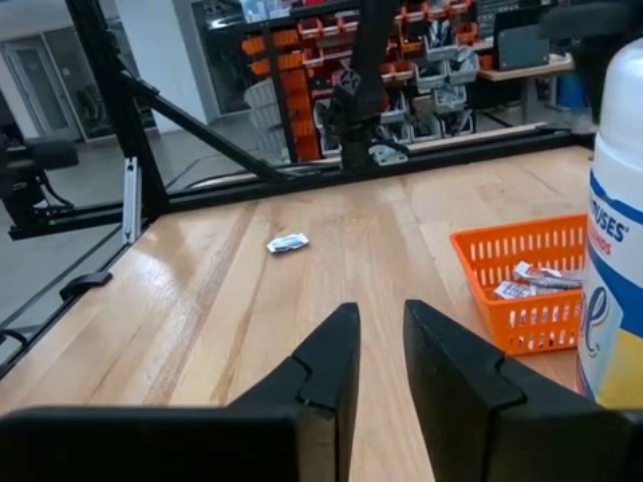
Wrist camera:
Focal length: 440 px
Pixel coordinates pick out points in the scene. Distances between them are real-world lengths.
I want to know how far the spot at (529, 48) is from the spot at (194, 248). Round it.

2.22m

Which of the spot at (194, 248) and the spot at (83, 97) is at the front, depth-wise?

the spot at (194, 248)

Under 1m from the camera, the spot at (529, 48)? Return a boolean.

false

